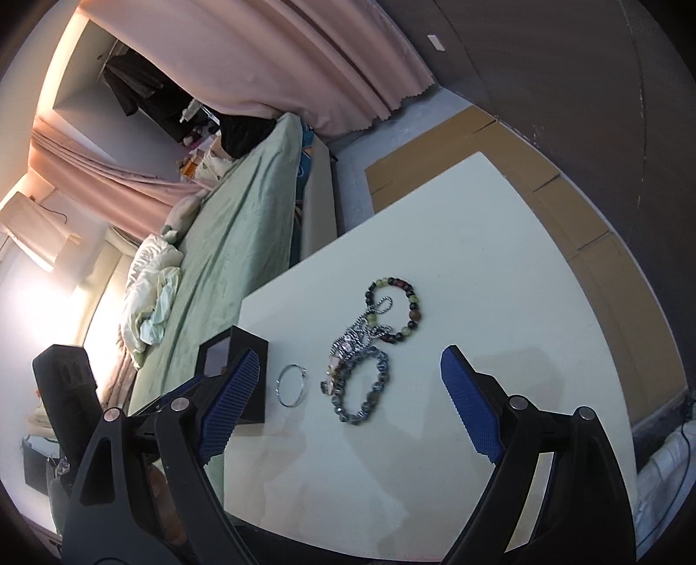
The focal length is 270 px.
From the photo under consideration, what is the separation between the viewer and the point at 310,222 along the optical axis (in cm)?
86.8

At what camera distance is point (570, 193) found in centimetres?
55.5

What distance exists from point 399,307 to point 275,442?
0.208 meters

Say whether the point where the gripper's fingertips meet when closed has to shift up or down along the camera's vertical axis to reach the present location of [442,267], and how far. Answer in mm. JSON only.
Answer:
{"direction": "up", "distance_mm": 46}

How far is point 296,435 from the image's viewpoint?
24.5 centimetres

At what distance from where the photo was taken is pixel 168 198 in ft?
5.489

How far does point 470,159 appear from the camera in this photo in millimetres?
266

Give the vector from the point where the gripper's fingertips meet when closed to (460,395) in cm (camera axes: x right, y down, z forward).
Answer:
(4.2, 0.9, -3.8)

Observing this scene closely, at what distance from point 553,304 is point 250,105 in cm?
159.3

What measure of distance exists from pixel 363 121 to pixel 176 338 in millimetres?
1517

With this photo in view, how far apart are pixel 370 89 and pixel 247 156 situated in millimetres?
796

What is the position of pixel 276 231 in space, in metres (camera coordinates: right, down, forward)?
(-0.194, -0.126, 0.690)

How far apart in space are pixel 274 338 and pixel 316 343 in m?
0.085

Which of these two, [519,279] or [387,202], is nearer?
[519,279]

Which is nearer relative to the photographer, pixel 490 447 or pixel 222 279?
pixel 490 447

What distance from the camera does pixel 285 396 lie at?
28.5 cm

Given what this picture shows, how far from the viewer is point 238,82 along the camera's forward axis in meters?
1.099

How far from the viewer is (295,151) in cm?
106.0

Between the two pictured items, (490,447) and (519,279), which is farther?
(519,279)

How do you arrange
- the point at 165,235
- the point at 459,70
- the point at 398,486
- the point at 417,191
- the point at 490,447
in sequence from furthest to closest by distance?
the point at 165,235, the point at 459,70, the point at 417,191, the point at 398,486, the point at 490,447

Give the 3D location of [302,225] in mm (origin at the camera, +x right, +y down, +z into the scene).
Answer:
(-150, -171, 846)

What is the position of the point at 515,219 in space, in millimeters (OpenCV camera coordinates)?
(147, -52, 200)

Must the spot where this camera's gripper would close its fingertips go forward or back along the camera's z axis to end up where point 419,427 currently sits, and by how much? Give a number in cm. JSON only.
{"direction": "forward", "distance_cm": 4.9}

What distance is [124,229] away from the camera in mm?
1797

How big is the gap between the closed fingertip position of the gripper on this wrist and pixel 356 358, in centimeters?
12.5

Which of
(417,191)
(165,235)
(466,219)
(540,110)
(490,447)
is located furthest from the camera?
(165,235)

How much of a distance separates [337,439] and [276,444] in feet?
0.295
